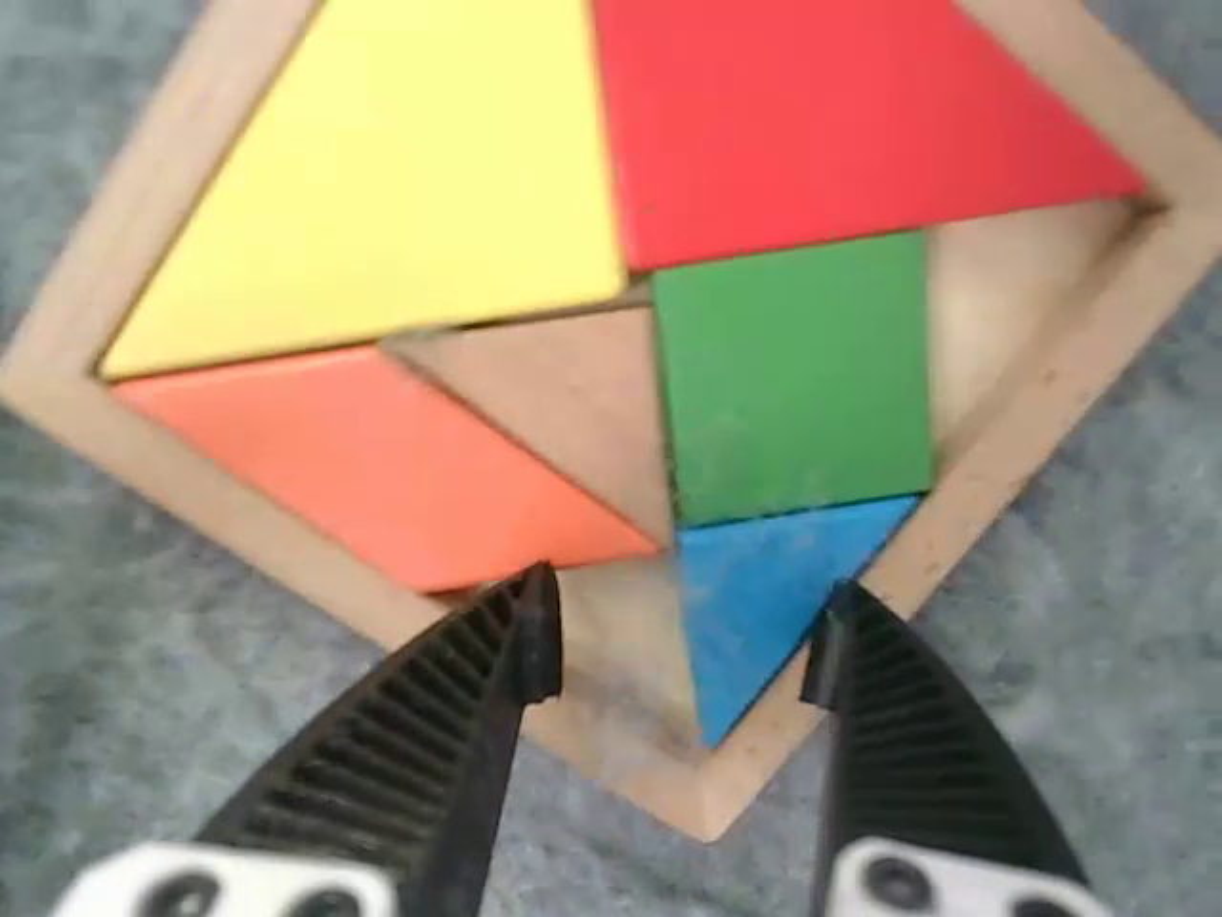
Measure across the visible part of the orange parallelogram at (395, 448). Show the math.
Real size: about 2.8 cm
Edge pixels: (336, 539), (436, 388)
Size in the image = sqrt((436 - 336)^2 + (539 - 388)^2) = 181 px
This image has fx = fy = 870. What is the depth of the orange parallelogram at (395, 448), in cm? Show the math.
Distance from the camera = focal length * real size / size in the image = 870 * 2.8 / 181 = 13.5 cm
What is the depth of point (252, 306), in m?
0.126
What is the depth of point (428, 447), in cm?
13.0
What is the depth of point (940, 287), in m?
0.125
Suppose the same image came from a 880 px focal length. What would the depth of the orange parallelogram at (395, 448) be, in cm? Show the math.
Distance from the camera = focal length * real size / size in the image = 880 * 2.8 / 181 = 13.6 cm
